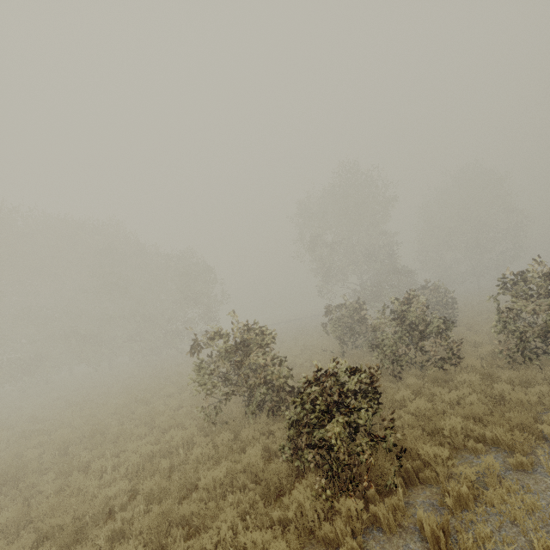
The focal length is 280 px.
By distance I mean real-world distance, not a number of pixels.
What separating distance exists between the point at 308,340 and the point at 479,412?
58.5ft

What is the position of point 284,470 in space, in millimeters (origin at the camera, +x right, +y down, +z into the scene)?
(214, 4227, 5945)

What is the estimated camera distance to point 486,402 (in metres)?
7.56

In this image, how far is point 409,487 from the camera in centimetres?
532

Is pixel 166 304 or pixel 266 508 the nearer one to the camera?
pixel 266 508

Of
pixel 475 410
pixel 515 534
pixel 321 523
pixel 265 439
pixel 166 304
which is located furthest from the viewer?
pixel 166 304

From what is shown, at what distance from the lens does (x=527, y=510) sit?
4.17 metres

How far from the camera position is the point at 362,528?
4570 mm

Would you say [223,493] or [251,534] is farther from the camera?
[223,493]

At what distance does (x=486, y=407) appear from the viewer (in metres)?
7.35

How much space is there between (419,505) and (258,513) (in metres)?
2.87

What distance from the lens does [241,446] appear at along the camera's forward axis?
785 cm

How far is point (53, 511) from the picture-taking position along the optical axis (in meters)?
6.05

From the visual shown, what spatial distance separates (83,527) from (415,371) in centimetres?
1059

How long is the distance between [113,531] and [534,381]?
11.5 m

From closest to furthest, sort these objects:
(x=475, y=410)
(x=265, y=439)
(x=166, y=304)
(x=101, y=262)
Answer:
(x=475, y=410)
(x=265, y=439)
(x=101, y=262)
(x=166, y=304)

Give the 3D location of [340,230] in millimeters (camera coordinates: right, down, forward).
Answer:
(7911, -5326, 33094)

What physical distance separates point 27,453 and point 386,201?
105 feet

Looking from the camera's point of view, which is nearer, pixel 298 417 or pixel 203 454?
pixel 298 417

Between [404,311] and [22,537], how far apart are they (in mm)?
12599

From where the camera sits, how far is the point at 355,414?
896cm

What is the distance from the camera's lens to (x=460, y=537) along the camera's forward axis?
12.7 feet
